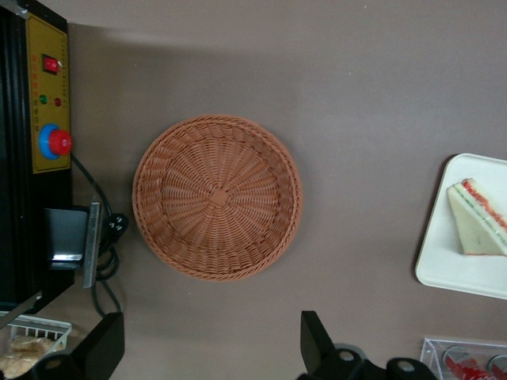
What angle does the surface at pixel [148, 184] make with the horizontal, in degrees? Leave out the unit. 50
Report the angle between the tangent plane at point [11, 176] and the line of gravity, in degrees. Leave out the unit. 38
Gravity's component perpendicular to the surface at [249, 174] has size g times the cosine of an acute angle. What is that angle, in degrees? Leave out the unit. 3
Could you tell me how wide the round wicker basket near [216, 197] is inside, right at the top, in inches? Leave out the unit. 10.6
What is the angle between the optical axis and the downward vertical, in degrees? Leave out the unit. 8
